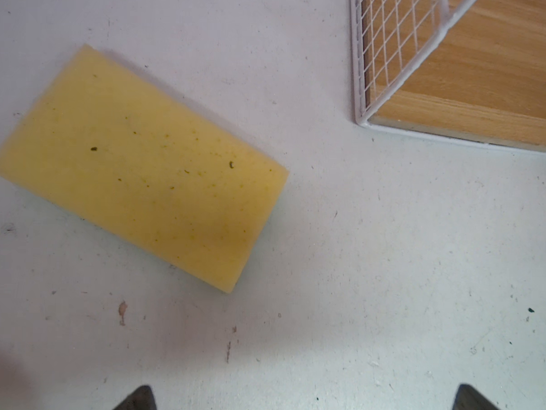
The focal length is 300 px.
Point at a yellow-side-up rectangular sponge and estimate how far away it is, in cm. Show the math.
Pixel: (106, 149)
Edge pixels: (108, 230), (175, 101)
Size in the image = sqrt((175 - 108)**2 + (230 - 101)**2) = 145 px
Physical size ~ 6.8 cm
Depth = focal length * physical size / size in the image = 300 * 6.8 / 145 = 14.1 cm
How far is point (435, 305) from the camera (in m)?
0.202
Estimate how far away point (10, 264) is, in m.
0.141
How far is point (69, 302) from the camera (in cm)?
14.6
